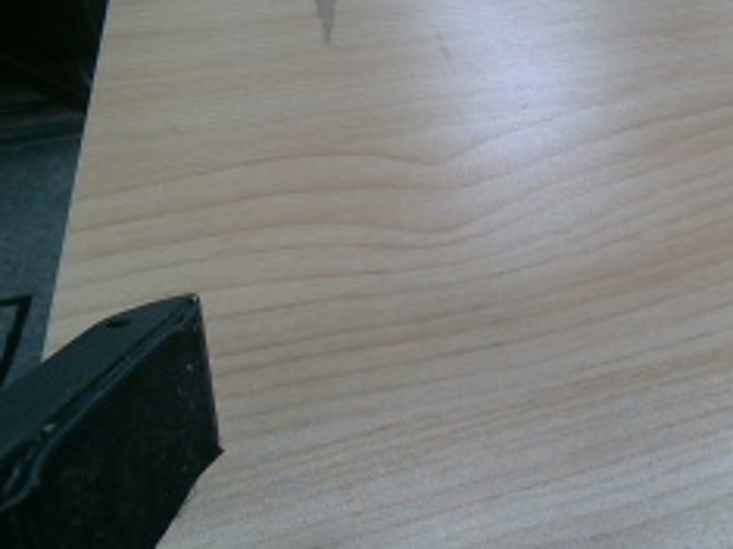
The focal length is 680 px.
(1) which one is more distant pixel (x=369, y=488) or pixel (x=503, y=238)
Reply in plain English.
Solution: I think pixel (x=503, y=238).
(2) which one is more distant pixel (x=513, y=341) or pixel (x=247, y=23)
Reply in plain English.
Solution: I think pixel (x=247, y=23).
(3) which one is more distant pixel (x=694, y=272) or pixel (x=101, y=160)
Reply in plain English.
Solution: I think pixel (x=101, y=160).
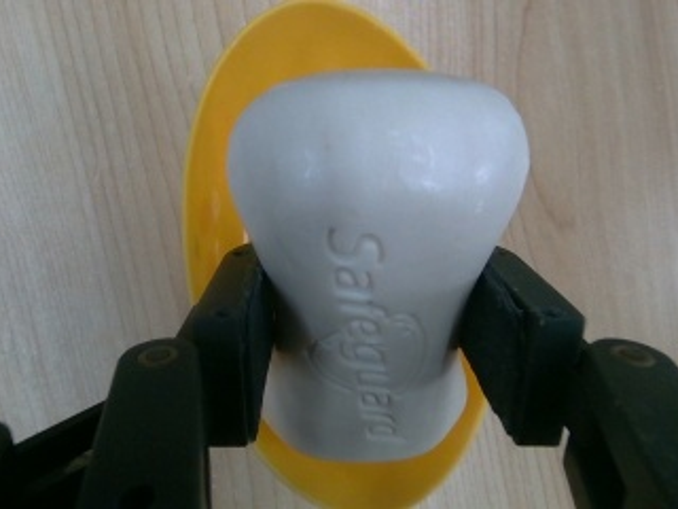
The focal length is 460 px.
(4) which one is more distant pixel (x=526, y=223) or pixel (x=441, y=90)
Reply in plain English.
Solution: I think pixel (x=526, y=223).
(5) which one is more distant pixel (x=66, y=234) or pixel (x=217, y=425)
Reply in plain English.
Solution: I think pixel (x=66, y=234).
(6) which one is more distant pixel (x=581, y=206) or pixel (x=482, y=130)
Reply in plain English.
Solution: I think pixel (x=581, y=206).
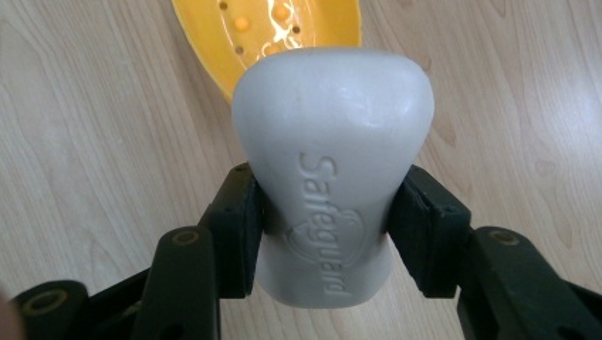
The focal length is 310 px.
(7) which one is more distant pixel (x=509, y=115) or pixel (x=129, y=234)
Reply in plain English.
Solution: I think pixel (x=509, y=115).
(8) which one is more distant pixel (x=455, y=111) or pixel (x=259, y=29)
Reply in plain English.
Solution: I think pixel (x=455, y=111).
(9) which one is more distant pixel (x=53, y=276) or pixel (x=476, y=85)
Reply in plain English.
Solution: I think pixel (x=476, y=85).
